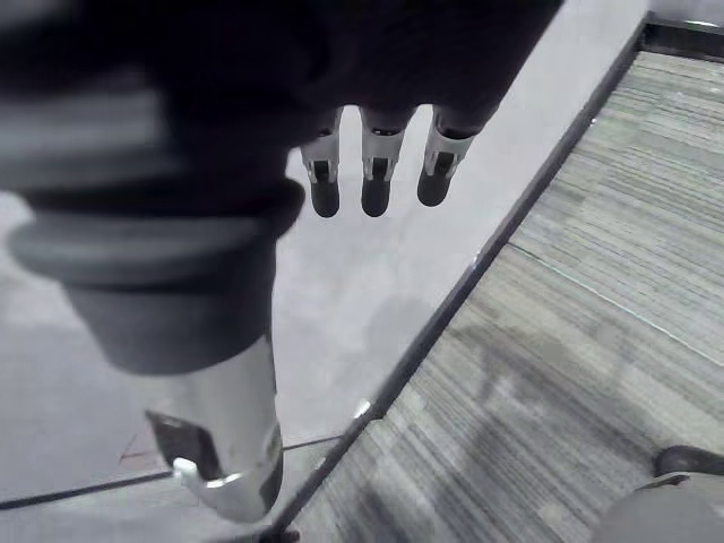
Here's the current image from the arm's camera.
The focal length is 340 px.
### Give me the difference in range between the spot at (603, 439) and the spot at (43, 462), the first being farther.
206 mm

### I'd like to know which is nearer the camera: the spot at (533, 23) or the spot at (621, 31).
the spot at (533, 23)

### Determine the distance from the spot at (508, 368) to the spot at (427, 225).
314 mm

### Length of the straight line joining the spot at (437, 385) and the spot at (43, 462)?
573 mm

### Of the spot at (508, 368) and the spot at (427, 225), which one is farther from the camera?
the spot at (508, 368)

### How far does the spot at (621, 31) sit from the spot at (603, 439)?
633 mm

